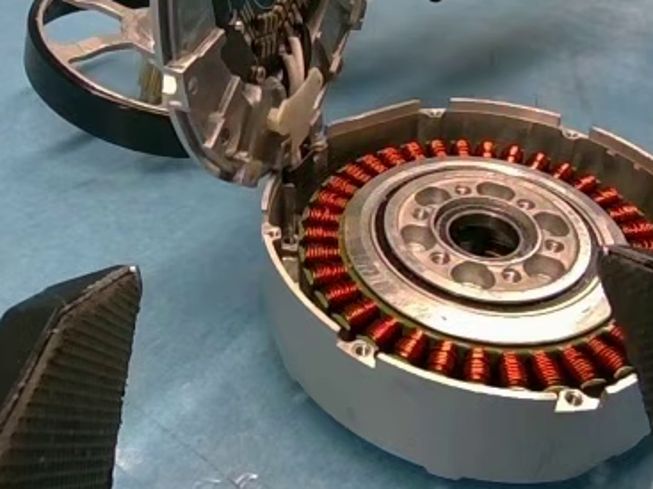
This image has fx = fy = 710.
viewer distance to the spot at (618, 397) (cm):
11.4
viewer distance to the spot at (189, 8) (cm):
10.3
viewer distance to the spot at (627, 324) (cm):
10.2
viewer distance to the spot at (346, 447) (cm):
14.2
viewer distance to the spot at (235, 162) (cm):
13.2
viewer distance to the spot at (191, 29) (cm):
10.6
